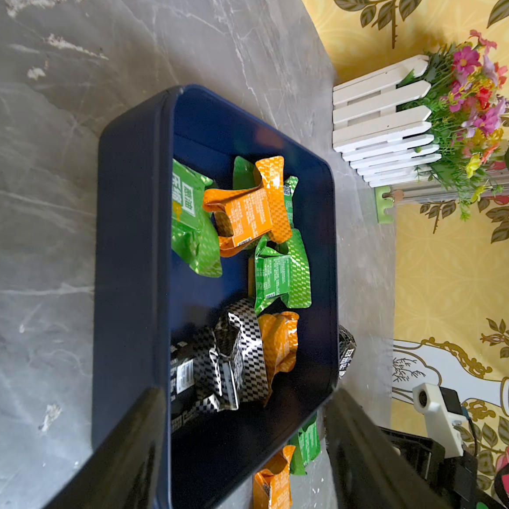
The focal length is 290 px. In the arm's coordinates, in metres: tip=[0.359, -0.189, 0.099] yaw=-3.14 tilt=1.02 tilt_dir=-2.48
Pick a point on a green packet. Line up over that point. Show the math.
Green packet: at (196, 245)
Going straight down, the gripper lands at: (140, 367)
Error right in the picture: about 0.053 m
Error up in the picture: about 0.053 m
Picture right, in the arm's axes = (cos(yaw), sin(yaw)) = (cos(-3.14), sin(-3.14)) = (-1.000, -0.002)
Picture up, in the arm's axes = (-sin(yaw), cos(yaw)) = (0.002, -1.000)
Move = error right * picture right + error up * picture up = 0.053 * (-1.000, -0.002) + 0.053 * (0.002, -1.000) = (-0.053, -0.053) m
Target = tip + move = (0.359, -0.189) + (-0.053, -0.053) = (0.306, -0.242) m
Length of the move = sqrt((-0.053)^2 + (-0.053)^2) = 0.075 m
Already lined up (within 0.02 m)? 0.075 >= 0.02, so no
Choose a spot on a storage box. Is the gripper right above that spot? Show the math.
Storage box: at (158, 302)
Going straight down, the gripper lands at: (140, 367)
Error right in the picture: about -0.001 m
Error up in the picture: about 0.027 m
Picture right, in the arm's axes = (cos(yaw), sin(yaw)) = (cos(-3.14), sin(-3.14)) = (-1.000, -0.002)
Picture up, in the arm's axes = (-sin(yaw), cos(yaw)) = (0.002, -1.000)
Move = error right * picture right + error up * picture up = -0.001 * (-1.000, -0.002) + 0.027 * (0.002, -1.000) = (0.001, -0.027) m
Target = tip + move = (0.359, -0.189) + (0.001, -0.027) = (0.360, -0.216) m
Length of the move = sqrt(0.001^2 + (-0.027)^2) = 0.027 m
Lined up (within 0.02 m)? 0.027 >= 0.02, so no
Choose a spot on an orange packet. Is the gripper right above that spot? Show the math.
Orange packet: at (271, 480)
Going straight down, the gripper lands at: (140, 367)
Error right in the picture: about 0.139 m
Error up in the picture: about -0.125 m
Picture right, in the arm's axes = (cos(yaw), sin(yaw)) = (cos(-3.14), sin(-3.14)) = (-1.000, -0.002)
Picture up, in the arm's axes = (-sin(yaw), cos(yaw)) = (0.002, -1.000)
Move = error right * picture right + error up * picture up = 0.139 * (-1.000, -0.002) + (-0.125) * (0.002, -1.000) = (-0.139, 0.125) m
Target = tip + move = (0.359, -0.189) + (-0.139, 0.125) = (0.220, -0.064) m
Length of the move = sqrt((-0.139)^2 + 0.125^2) = 0.187 m
Lined up (within 0.02 m)? 0.187 >= 0.02, so no
